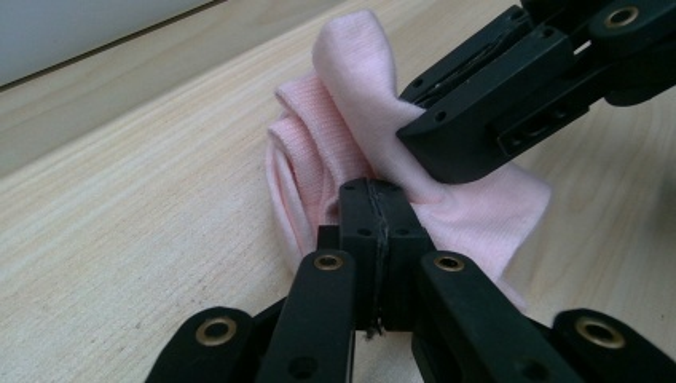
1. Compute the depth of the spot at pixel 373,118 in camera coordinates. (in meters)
It's roughly 0.082m from the lens.
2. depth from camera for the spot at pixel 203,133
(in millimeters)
Its depth is about 142mm.
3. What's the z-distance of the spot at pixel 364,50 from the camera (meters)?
0.079m, roughly.
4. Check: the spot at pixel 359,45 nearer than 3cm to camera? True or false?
false
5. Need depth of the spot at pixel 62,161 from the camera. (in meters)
Maybe 0.125m.
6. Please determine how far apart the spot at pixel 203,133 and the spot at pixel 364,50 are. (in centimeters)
8.8cm
